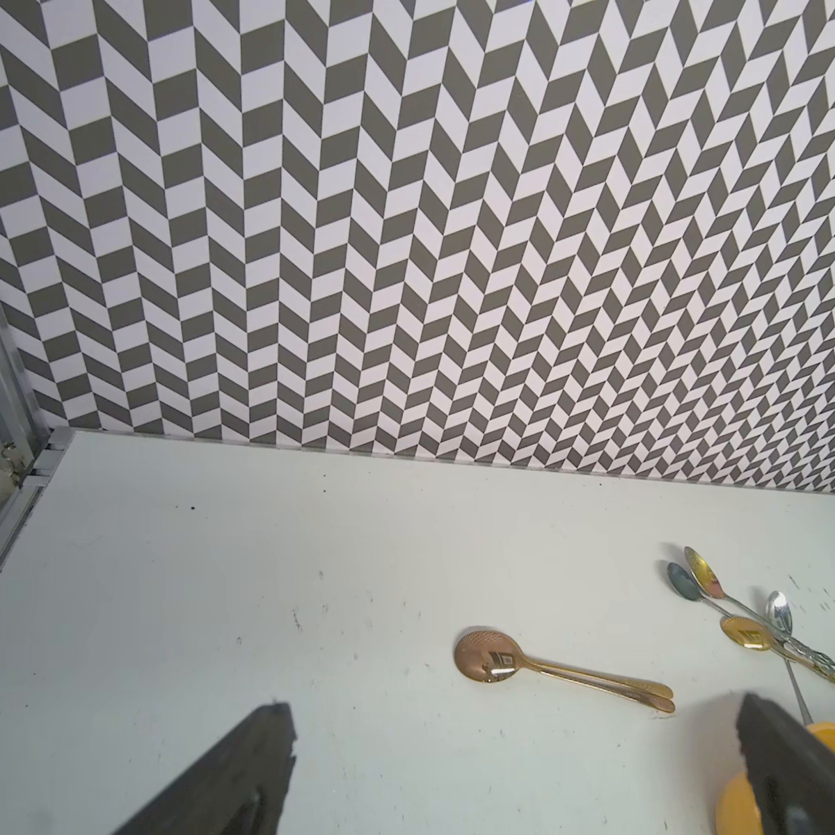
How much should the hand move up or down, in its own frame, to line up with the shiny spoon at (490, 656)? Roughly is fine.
Down by 25 centimetres.
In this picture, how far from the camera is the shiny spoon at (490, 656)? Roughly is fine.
Around 40 centimetres.
